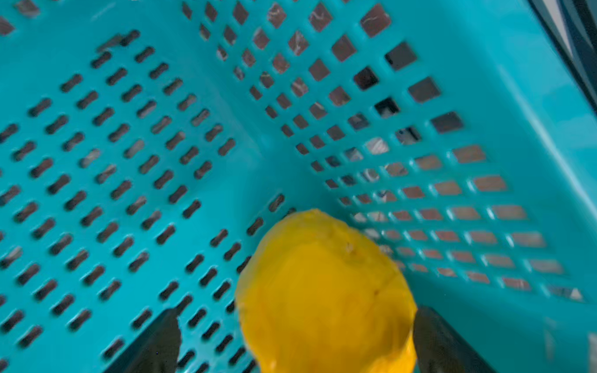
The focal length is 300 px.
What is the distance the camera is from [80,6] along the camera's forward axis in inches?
4.50

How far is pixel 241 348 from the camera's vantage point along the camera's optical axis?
15.6 centimetres

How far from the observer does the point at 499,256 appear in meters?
0.10

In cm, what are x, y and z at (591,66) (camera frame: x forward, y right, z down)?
(17.6, 18.0, -6.9)

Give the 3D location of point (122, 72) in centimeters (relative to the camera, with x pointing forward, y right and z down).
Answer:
(12.7, -7.9, -4.8)

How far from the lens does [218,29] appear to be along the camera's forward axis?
0.380 ft

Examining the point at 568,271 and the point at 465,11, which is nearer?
the point at 465,11

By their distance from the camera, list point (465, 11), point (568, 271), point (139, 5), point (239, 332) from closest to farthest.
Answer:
point (465, 11)
point (568, 271)
point (139, 5)
point (239, 332)

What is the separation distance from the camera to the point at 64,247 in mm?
131

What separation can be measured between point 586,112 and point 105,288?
17.7cm

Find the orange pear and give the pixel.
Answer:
(327, 306)

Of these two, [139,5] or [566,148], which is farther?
[139,5]

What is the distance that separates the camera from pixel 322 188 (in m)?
0.15

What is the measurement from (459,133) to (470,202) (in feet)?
0.09

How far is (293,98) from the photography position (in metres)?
0.12

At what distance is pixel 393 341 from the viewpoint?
0.340ft

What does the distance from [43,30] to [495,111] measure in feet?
0.53

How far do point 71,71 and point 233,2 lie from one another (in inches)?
3.10
